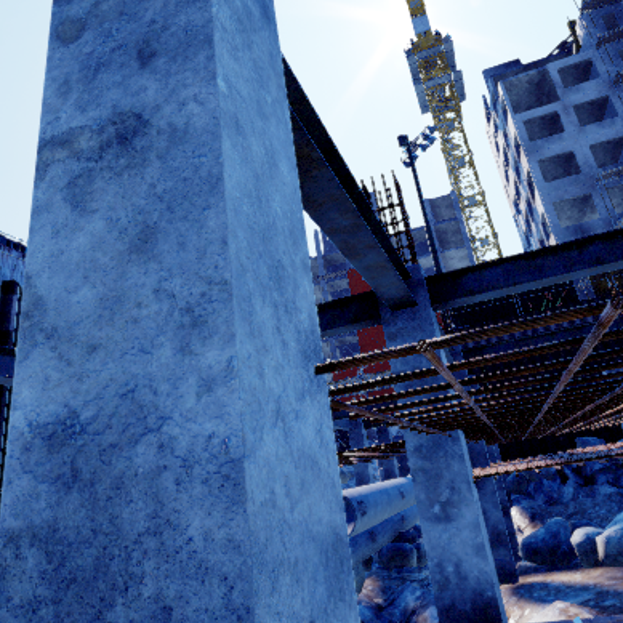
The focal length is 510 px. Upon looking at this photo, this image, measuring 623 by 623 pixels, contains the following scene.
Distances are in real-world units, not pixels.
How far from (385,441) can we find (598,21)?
40405 millimetres

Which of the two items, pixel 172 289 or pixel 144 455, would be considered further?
pixel 172 289

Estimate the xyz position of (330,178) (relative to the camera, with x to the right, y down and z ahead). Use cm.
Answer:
(13, -87, 322)

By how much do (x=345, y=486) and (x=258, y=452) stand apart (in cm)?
3820

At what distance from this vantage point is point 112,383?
122 cm

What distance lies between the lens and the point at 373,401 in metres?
2.42

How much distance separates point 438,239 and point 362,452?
2662 inches

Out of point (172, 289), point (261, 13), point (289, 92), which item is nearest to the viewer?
point (172, 289)

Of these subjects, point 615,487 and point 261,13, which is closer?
point 261,13

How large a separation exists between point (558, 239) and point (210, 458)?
41521 mm

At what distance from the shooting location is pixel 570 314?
135 cm

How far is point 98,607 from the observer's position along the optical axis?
1097mm

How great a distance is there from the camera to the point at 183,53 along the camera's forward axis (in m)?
1.43

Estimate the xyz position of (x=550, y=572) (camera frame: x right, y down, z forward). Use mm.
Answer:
(4436, 4753, 9821)

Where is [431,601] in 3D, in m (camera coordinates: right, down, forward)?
(2.06, 4.83, 9.15)

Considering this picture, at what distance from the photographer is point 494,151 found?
59710 millimetres

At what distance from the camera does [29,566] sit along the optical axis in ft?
3.86

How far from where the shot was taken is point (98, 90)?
1.51 meters

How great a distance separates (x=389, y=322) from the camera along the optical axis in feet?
20.4

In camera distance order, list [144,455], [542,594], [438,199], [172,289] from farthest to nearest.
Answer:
[438,199], [542,594], [172,289], [144,455]

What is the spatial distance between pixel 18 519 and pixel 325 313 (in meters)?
5.71

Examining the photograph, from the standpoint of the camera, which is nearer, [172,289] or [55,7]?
[172,289]

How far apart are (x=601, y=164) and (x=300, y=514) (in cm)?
5009
